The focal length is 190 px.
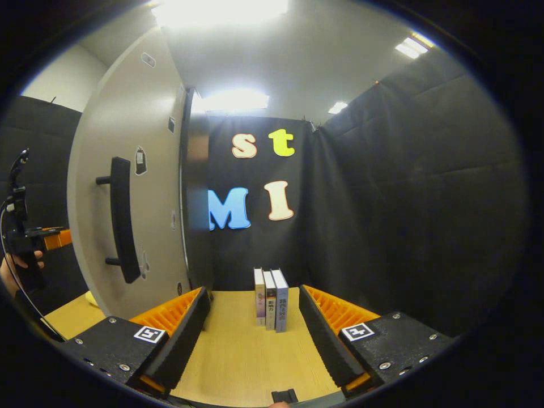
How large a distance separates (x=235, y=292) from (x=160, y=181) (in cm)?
77.3

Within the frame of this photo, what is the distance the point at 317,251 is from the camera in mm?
1095

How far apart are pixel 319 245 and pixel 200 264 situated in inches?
30.27

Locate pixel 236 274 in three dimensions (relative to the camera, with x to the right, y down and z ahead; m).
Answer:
(-0.219, 0.514, 1.077)

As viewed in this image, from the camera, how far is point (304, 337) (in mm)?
465

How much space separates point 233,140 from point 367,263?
1.240 m

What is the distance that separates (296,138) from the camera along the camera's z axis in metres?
1.367

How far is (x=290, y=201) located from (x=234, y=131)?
73.6 centimetres

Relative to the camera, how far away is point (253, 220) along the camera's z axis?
1.167 meters

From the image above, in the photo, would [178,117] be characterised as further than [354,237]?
No

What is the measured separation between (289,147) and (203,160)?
863 mm

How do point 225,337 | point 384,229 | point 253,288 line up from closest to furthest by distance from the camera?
point 225,337 < point 384,229 < point 253,288

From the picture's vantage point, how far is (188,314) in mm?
91

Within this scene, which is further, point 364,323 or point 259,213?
point 259,213

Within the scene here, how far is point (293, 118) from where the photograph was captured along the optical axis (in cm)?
142.3

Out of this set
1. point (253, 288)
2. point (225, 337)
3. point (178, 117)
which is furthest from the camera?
point (253, 288)

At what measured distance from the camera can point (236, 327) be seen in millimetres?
539

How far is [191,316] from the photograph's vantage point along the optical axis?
0.299 ft

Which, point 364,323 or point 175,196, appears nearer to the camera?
point 364,323

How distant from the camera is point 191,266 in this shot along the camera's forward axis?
44.7 cm

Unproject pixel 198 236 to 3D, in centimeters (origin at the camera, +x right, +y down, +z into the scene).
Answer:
(-23.4, 11.6, 53.9)

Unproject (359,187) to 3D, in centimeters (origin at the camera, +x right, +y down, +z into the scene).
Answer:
(46.4, -10.1, 88.5)

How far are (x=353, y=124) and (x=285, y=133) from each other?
603mm
